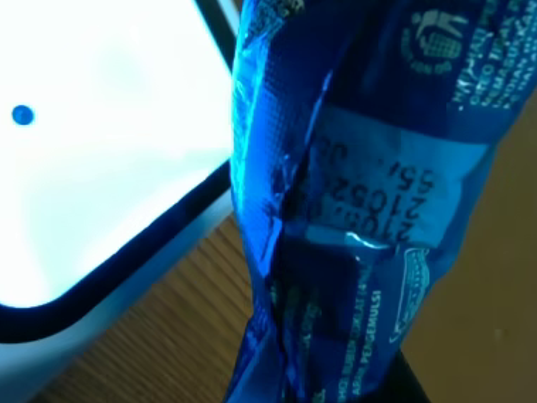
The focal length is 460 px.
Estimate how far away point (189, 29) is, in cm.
11.0
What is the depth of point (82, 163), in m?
0.09
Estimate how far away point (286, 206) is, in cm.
6.6
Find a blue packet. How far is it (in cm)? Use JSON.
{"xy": [407, 14], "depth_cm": 5.9}
